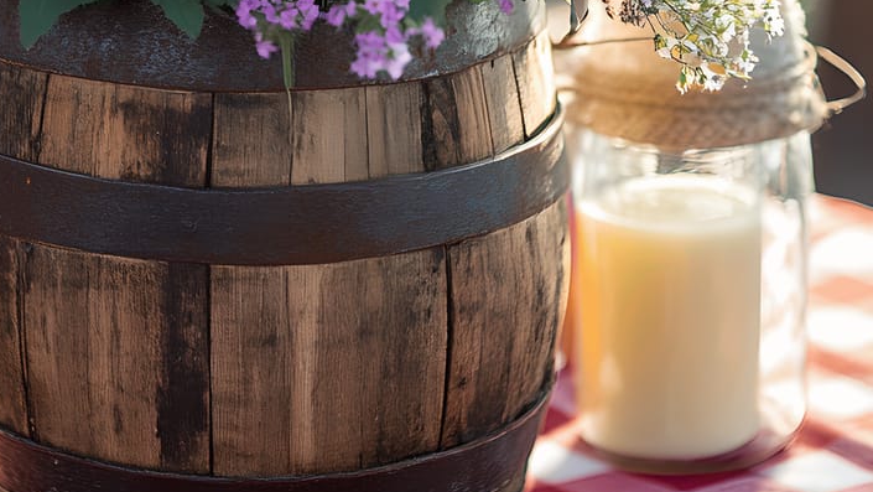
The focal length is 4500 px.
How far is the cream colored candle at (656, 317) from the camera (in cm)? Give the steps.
Opposite edges: (670, 174), (670, 461)
Physical size ≈ 8.9 cm
Size in pixels = 461 - 174 = 287 px
Depth = focal length × physical size / size in pixels = 4500 × 8.9 / 287 = 139.5 cm
